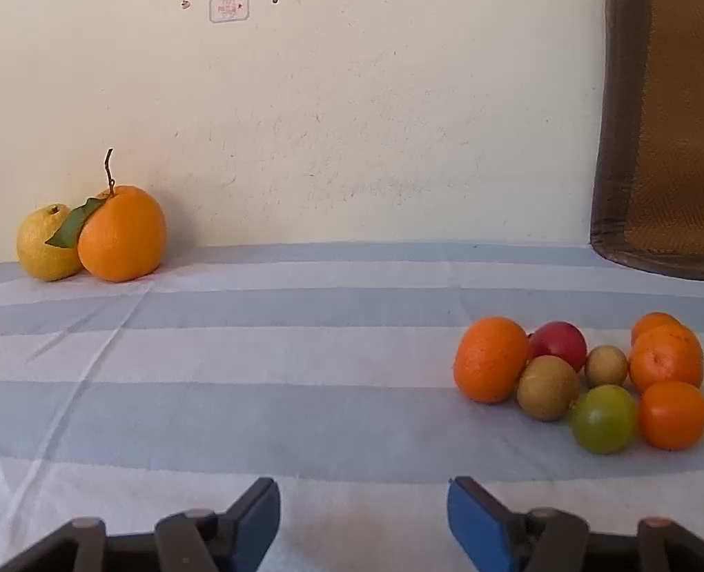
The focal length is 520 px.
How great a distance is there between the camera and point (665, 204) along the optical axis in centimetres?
41.8

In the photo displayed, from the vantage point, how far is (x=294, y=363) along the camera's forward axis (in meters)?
0.25

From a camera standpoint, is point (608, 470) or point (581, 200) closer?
point (608, 470)

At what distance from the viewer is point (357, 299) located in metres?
0.33

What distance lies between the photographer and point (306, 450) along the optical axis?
19.3 cm

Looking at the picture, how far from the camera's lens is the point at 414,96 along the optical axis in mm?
411

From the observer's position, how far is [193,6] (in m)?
0.38

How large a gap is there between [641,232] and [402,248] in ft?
0.76

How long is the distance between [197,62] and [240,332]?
0.26m

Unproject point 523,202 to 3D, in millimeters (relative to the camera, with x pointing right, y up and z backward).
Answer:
(154, 80, -446)

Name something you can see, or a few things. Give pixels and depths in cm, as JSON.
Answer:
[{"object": "yellow fruit", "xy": [47, 242], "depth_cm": 36.4}]

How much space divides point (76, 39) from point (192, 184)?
0.19 meters

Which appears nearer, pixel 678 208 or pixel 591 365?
pixel 591 365

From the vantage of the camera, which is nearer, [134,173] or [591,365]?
[591,365]

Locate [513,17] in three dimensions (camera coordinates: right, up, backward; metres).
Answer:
(0.131, 0.233, -0.377)

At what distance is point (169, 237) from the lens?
1.530 feet

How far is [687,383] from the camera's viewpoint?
178 mm

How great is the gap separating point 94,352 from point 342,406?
159 millimetres
